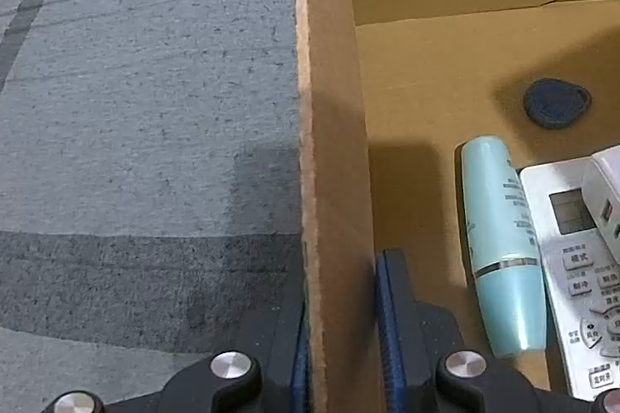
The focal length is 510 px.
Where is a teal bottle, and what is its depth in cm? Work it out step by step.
Position in the image: (498, 251)
Endpoints: (464, 255), (536, 238)
Size in the image = √((536 − 464)² + (255 − 238)²) = 74 px
Actual size ≈ 2.7 cm
Depth = focal length × actual size / size in the image = 510 × 2.7 / 74 = 18.6 cm
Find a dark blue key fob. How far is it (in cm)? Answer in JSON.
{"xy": [557, 102], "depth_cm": 22.7}
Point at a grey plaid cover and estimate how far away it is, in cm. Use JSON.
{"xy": [61, 59], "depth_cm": 30.3}
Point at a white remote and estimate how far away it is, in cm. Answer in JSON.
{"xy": [619, 309], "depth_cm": 16.0}
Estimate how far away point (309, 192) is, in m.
0.103
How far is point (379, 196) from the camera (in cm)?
21.7
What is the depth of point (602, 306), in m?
0.161
